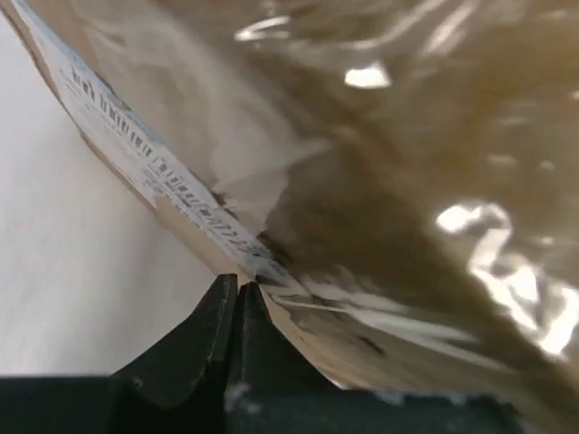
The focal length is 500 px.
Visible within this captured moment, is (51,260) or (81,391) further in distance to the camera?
(51,260)

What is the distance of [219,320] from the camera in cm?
10.5

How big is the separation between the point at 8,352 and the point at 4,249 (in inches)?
1.74

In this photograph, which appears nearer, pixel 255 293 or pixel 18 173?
pixel 255 293

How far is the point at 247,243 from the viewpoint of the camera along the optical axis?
11.7 centimetres

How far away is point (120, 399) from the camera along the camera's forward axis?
0.04m

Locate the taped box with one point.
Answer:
(422, 114)

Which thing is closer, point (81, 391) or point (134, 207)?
point (81, 391)

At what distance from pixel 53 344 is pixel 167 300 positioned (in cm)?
5.3

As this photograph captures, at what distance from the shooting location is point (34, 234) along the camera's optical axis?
0.21 metres

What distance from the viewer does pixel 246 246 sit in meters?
0.12

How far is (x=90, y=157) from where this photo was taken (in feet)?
0.77

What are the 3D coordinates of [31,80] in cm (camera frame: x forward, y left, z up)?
(23.5, 12.6, 6.6)

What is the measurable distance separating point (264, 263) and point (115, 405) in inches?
3.38

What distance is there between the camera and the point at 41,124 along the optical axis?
23.0cm

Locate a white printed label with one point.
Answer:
(143, 152)

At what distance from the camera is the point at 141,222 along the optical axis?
23.4 centimetres

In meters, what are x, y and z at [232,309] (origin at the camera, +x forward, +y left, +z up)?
(0.115, 0.013, -0.021)

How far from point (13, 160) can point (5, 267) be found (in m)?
0.05
